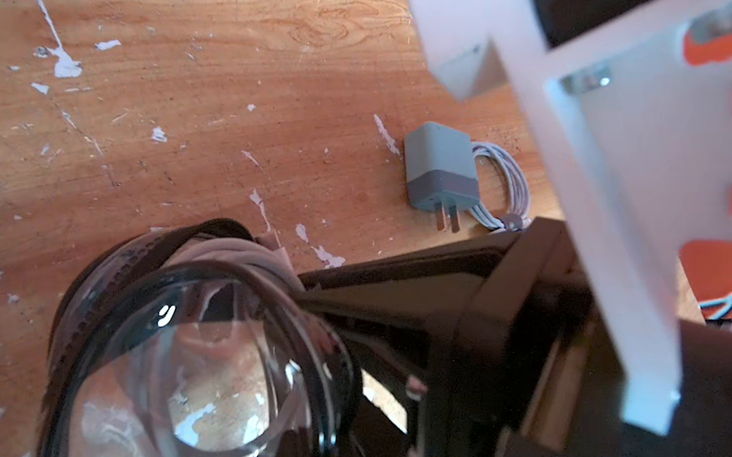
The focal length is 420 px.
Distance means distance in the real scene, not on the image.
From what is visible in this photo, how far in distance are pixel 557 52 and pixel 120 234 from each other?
16.2cm

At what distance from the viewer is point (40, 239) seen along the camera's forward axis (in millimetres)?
146

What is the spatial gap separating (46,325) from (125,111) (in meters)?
0.09

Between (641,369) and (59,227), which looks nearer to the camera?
(641,369)

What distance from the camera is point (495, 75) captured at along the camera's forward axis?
8.7 cm

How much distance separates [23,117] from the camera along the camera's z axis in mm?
151

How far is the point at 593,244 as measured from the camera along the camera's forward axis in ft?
0.25

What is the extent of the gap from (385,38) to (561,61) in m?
0.24

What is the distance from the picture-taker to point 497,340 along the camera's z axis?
0.283 feet

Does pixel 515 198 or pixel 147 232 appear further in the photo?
pixel 515 198

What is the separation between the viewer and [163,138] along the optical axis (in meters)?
0.18

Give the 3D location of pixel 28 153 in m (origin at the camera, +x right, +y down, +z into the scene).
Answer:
(-0.129, -0.027, 0.149)

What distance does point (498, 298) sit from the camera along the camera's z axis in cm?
9.6

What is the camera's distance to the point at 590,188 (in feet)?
0.25

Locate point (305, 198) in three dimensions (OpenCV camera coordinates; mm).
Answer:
(-33, -15, 223)

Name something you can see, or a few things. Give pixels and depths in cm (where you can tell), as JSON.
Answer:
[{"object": "clear oval case", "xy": [172, 405]}, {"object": "grey-blue cube plug adapter", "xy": [440, 169], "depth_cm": 25.8}]

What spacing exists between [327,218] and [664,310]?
0.553 ft

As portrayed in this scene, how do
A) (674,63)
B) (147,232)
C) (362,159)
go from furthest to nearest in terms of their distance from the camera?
1. (362,159)
2. (147,232)
3. (674,63)
